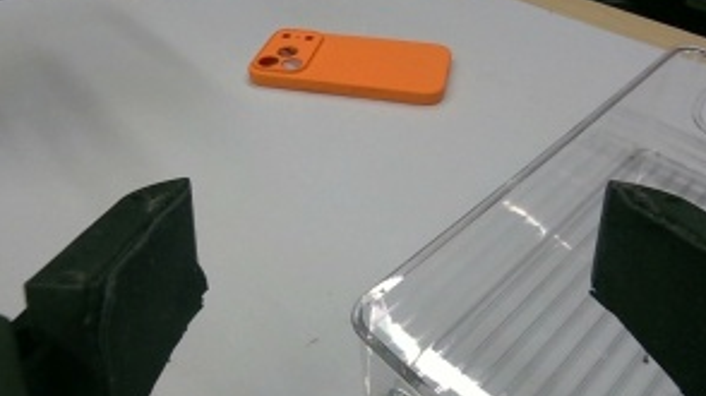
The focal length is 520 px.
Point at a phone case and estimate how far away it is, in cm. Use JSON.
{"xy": [351, 66], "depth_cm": 39.8}
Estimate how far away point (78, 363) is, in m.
0.065
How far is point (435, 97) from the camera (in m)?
0.371
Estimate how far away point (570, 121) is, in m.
0.358
